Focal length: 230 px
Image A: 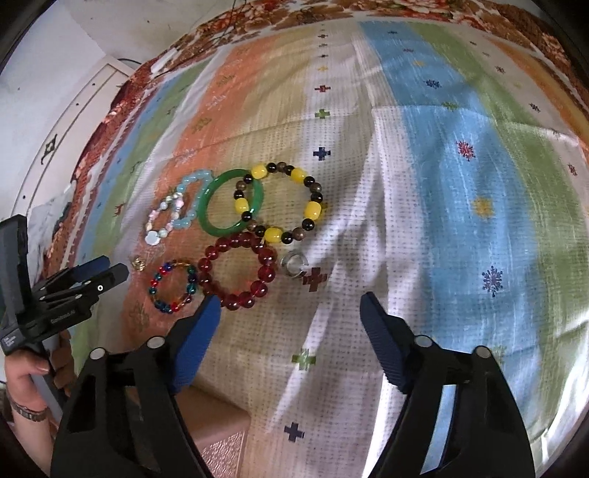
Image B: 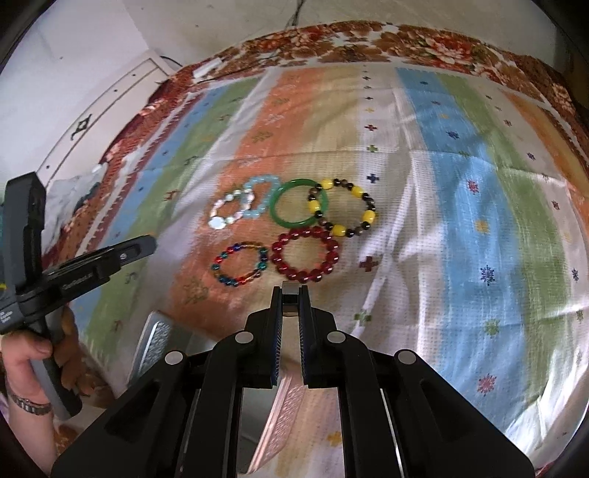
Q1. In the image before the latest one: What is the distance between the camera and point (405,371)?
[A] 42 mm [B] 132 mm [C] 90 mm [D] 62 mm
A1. [D] 62 mm

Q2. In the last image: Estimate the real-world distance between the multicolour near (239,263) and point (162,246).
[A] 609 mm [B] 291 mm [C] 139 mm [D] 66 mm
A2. [C] 139 mm

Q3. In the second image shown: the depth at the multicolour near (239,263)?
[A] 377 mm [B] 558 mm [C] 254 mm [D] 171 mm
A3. [C] 254 mm

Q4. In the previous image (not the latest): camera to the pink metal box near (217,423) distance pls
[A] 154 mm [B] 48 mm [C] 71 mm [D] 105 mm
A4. [D] 105 mm

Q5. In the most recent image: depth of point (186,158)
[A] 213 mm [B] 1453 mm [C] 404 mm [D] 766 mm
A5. [C] 404 mm

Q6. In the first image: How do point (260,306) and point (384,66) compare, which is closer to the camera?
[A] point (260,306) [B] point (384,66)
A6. [A] point (260,306)

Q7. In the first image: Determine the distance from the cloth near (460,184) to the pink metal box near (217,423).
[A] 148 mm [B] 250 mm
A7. [B] 250 mm

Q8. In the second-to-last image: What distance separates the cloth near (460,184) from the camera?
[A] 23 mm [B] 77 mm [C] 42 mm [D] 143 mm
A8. [D] 143 mm

